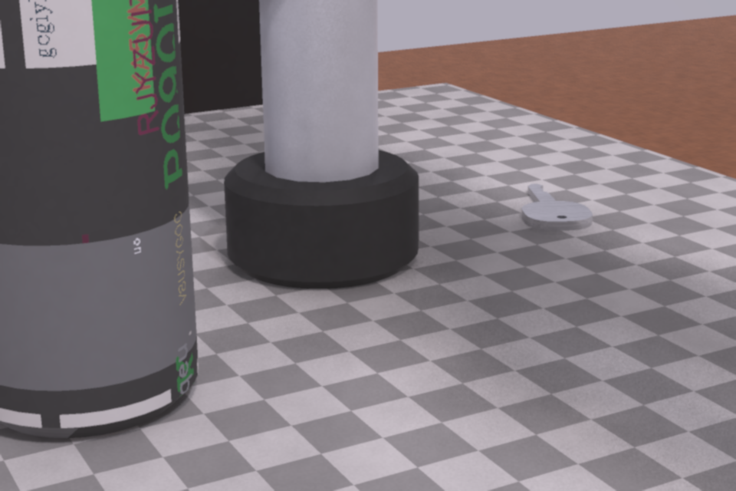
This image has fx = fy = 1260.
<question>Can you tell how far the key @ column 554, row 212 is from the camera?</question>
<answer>Approximately 49.7 cm</answer>
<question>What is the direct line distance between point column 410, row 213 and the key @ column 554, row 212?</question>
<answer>Approximately 8.4 cm</answer>
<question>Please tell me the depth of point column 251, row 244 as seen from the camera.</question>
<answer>Approximately 43.1 cm</answer>
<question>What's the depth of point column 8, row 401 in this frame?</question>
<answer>Approximately 32.1 cm</answer>
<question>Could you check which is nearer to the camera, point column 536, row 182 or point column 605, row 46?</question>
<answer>Point column 536, row 182</answer>
